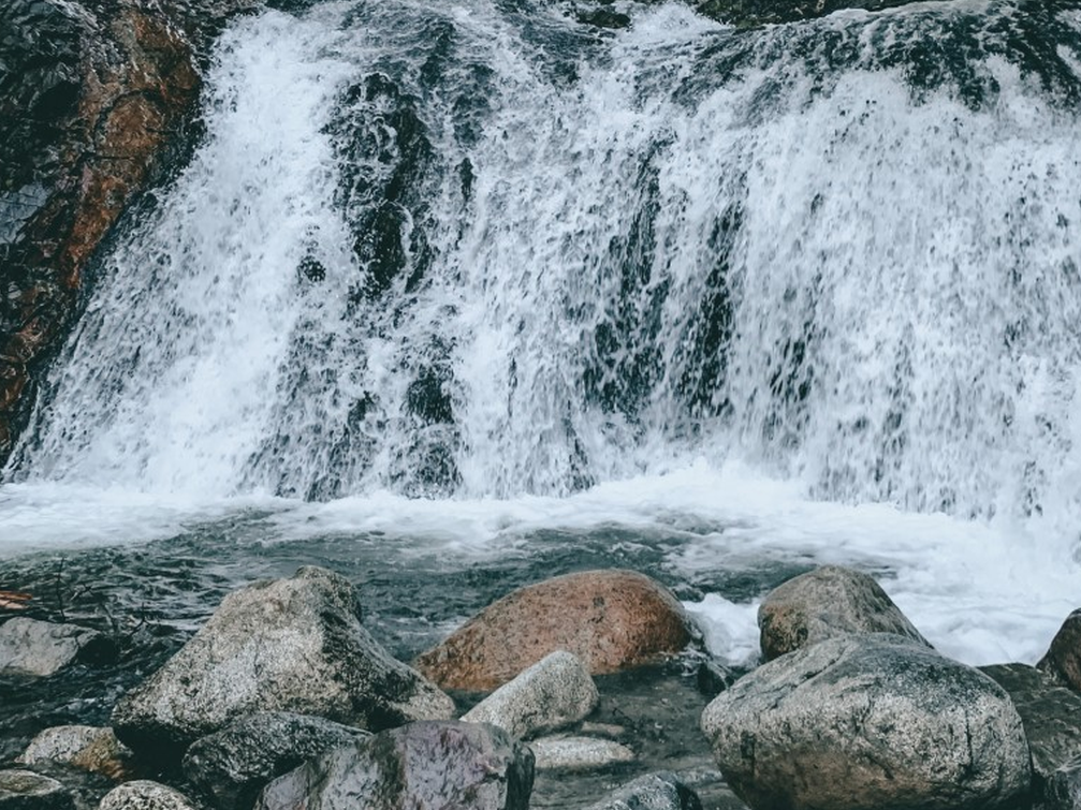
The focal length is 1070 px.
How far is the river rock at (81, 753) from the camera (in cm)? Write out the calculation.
Endpoints: (24, 750), (131, 767)
Actual size ≈ 35.7 cm
Apparent size = √((131 − 24)² + (767 − 750)²) = 108 px
Distance = focal length × actual size / apparent size = 1070 × 35.7 / 108 = 353.7 cm
